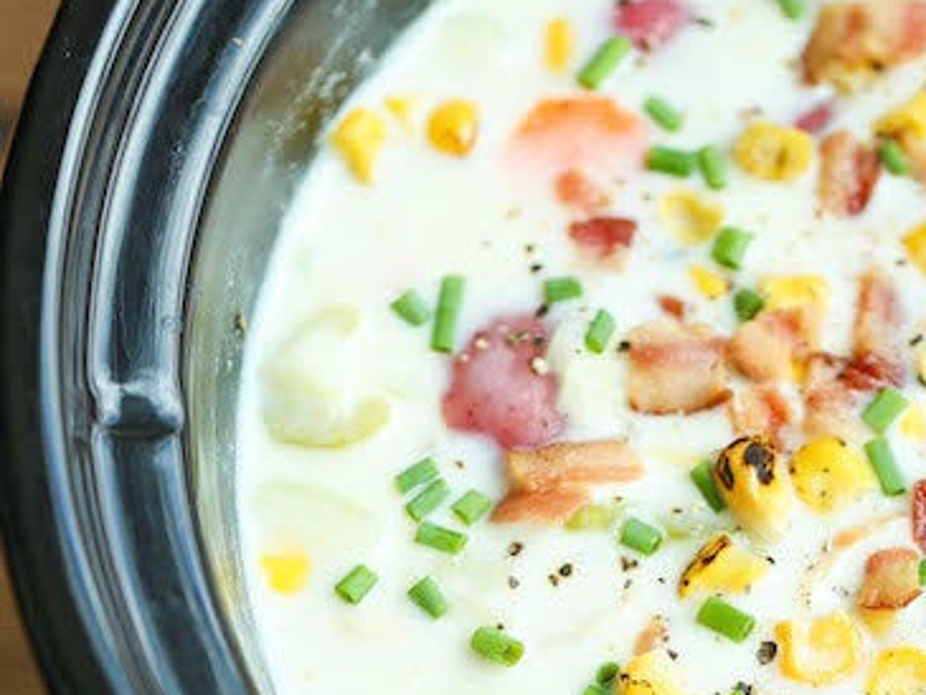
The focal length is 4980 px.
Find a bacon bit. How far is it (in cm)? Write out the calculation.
Pixel: (561, 480)
Endpoints: (493, 513), (635, 455)
Apparent span = √((635 − 493)² + (513 − 455)²) = 153 px
Actual span ≈ 2.2 cm
Depth = focal length × actual span / apparent span = 4980 × 2.2 / 153 = 71.6 cm
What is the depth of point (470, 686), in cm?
69.7
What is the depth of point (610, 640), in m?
0.700
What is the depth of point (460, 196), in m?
0.738
